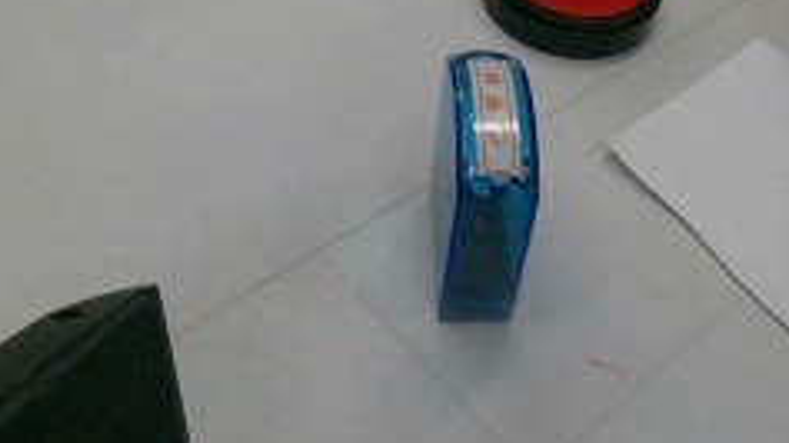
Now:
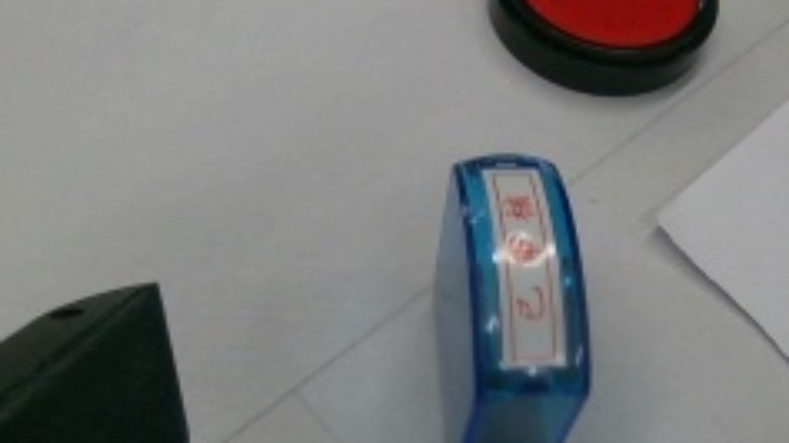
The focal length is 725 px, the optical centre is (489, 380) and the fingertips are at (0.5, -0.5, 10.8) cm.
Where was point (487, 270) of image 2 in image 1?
[468, 134]
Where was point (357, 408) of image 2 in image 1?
[368, 265]
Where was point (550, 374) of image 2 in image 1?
[510, 182]
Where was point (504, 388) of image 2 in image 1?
[475, 193]
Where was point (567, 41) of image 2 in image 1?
[539, 11]
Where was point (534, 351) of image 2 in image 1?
[499, 167]
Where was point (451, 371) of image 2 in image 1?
[440, 223]
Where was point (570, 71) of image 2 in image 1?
[542, 36]
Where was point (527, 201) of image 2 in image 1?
[498, 76]
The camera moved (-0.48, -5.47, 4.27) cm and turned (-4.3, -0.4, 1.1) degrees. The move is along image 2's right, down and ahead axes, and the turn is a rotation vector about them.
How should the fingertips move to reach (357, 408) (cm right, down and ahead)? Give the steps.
Match in image 1: (368, 265)
Lens distortion: small
Corrected for the turn = (368, 265) rotated by (4.3, 0.4, -1.1) degrees = (369, 211)
Disparity in y = 211 - 408 = -197 px
Pixels from centre = 211 - 380 = -169 px
Depth = (focal length * move down - pixels from centre * move ahead) / disparity = (725 * (-5.47) - (-169) * 4.27) / (-197) = (-3965.75 - (-721.63)) / (-197) = -3244.12 / (-197) = 16.5 cm
Right of the camera = (x - centre x) * depth / focal length = (357 - 489) * 16.5 / 725 = -3.0 cm
Down from the camera = (y - centre y) * depth / focal length = (408 - 380) * 16.5 / 725 = 0.6 cm
From the fingertips = (right, down, depth) - fingertips = (-3.0, 0.6, 16.5) - (0.5, -0.5, 10.8) = (-3.5, 1.1, 5.7) cm
Between the fingers? no
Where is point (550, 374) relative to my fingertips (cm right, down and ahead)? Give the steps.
Match in image 1: (510, 182)
Lens distortion: small
Corrected for the turn = (510, 182) rotated by (4.3, 0.4, -1.1) degrees = (511, 122)
Disparity in y = 122 - 374 = -252 px
Pixels from centre = 122 - 380 = -258 px
Depth = (focal length * move down - pixels from centre * move ahead) / disparity = (725 * (-5.47) - (-258) * 4.27) / (-252) = (-3965.75 - (-1101.66)) / (-252) = -2864.09 / (-252) = 11.4 cm
Right of the camera = (x - centre x) * depth / focal length = (550 - 489) * 11.4 / 725 = 1.0 cm
Down from the camera = (y - centre y) * depth / focal length = (374 - 380) * 11.4 / 725 = -0.1 cm
From the fingertips = (right, down, depth) - fingertips = (1.0, -0.1, 11.4) - (0.5, -0.5, 10.8) = (0.5, 0.4, 0.6) cm
Between the fingers? yes
